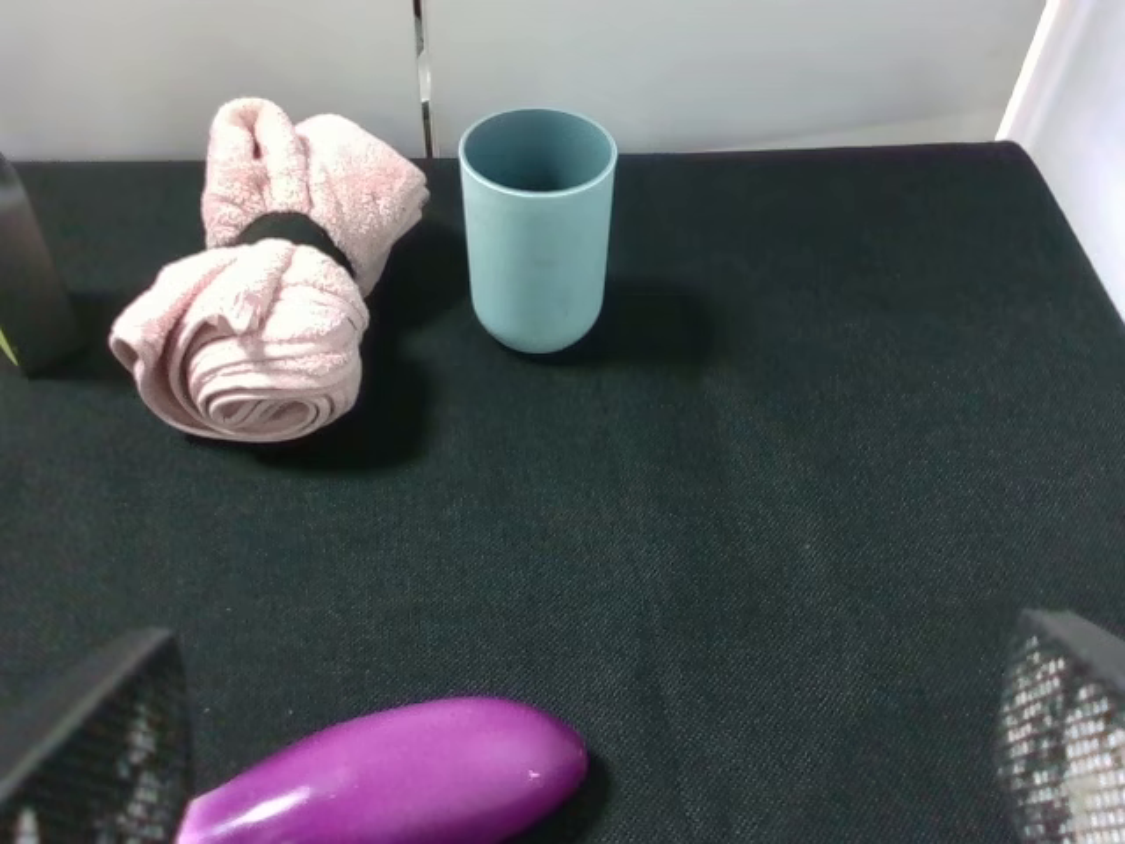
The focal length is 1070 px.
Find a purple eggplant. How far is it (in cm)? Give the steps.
Position in the image: (396, 774)
Opposite edges: (246, 770), (586, 770)
Size in the image = 586 - 246 = 340 px
Actual size ≈ 11.2 cm
Distance = focal length · actual size / size in the image = 1070 · 11.2 / 340 = 35.2 cm
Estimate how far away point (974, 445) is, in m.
0.506
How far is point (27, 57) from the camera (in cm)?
59.6
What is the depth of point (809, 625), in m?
0.436
